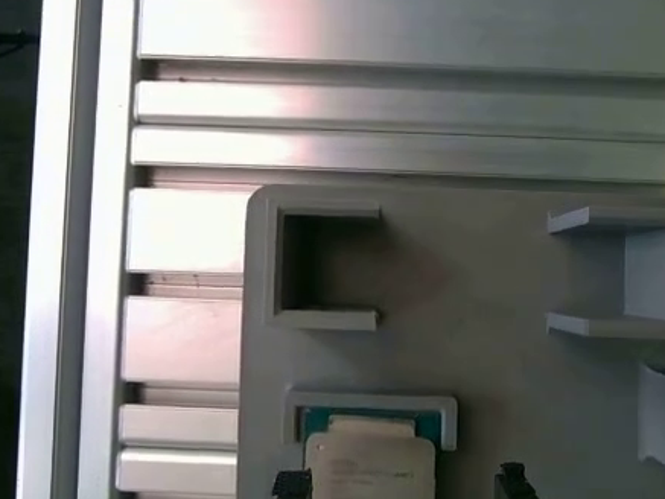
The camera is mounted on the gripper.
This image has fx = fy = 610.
Distance, the surface at (270, 467) to the surface at (38, 236)? (Unit: centimeters)
=> approximately 12.0 centimeters
Distance, the surface at (139, 446) to the surface at (498, 437)? (Unit: centimeters)
=> approximately 13.1 centimeters
Distance, the surface at (289, 434) to the surface at (253, 122)? (Unit: centimeters)
=> approximately 11.3 centimeters
For this image, determine the depth of the surface at (289, 434). (Unit: centimeters)
=> approximately 20.0 centimeters
Can you tell how far the surface at (38, 236) is from the camera? (Unit: centimeters)
=> approximately 22.9 centimeters
